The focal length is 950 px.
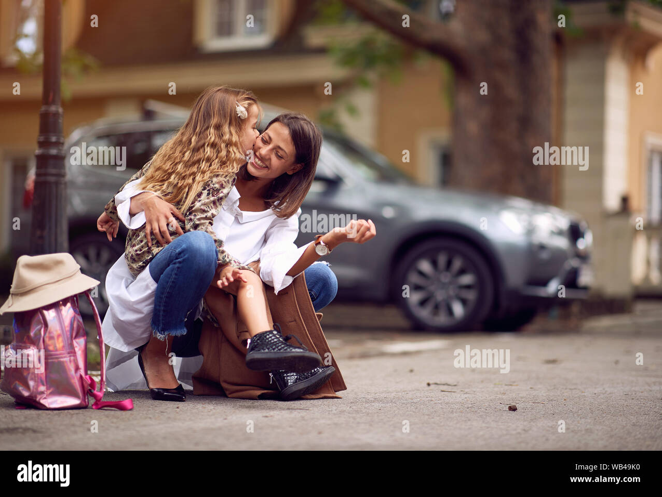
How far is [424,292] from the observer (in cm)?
803

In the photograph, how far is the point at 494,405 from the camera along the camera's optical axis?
3.95 meters

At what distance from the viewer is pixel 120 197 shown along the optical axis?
3.79 m

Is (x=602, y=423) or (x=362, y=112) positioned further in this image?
(x=362, y=112)

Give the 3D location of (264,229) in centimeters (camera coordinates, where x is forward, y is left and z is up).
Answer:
(401, 28, 8)

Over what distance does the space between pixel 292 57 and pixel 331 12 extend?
231cm

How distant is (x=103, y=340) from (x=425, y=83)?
37.2 feet

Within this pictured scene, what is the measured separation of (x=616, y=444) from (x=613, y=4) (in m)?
9.54

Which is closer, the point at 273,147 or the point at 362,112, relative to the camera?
the point at 273,147

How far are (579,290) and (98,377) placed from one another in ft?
16.5

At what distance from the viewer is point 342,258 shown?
26.8 feet

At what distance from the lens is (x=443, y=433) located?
3.24 m

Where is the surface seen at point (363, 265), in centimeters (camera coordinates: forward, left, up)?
(811, -28, -15)

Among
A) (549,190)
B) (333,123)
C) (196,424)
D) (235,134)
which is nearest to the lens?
(196,424)

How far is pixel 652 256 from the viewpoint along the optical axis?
12854mm

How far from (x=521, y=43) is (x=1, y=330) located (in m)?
6.24

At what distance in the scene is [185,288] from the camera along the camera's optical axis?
12.0ft

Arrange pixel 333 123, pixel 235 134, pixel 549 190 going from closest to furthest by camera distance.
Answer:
pixel 235 134 → pixel 549 190 → pixel 333 123

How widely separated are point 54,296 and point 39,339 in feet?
0.55

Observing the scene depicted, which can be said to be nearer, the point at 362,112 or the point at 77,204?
the point at 77,204

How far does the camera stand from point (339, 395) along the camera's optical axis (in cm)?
411

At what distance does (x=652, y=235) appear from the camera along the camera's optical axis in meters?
12.6

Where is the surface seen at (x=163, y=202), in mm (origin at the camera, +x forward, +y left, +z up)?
(3743, 657, 181)
